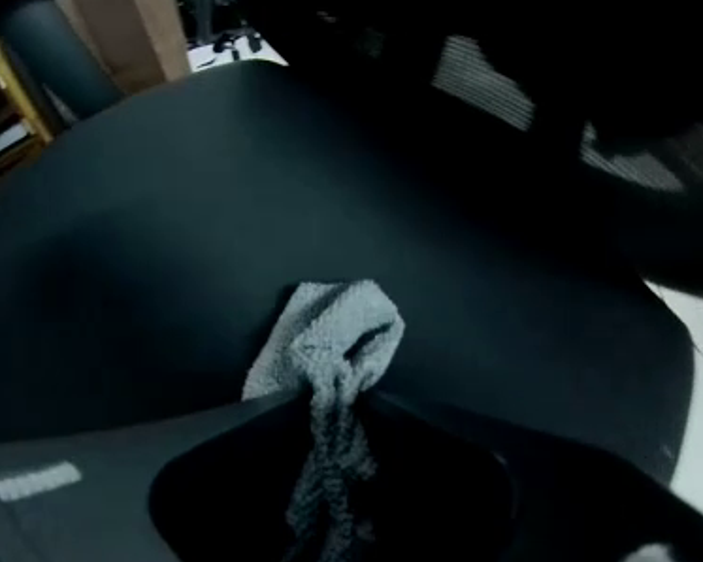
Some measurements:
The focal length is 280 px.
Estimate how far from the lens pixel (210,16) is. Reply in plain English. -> 25.3 inches or so.
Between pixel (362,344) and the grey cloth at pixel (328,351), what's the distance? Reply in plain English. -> roughly 0.7 inches
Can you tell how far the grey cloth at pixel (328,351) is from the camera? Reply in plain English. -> Its depth is about 4.2 inches.
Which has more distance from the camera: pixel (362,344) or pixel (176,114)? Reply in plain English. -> Pixel (176,114), by depth.
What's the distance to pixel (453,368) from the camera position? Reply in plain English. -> Pixel (453,368) sits about 4.6 inches away.
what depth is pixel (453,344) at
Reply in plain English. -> Roughly 4.8 inches.
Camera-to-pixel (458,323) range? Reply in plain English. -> Roughly 5.0 inches from the viewpoint.
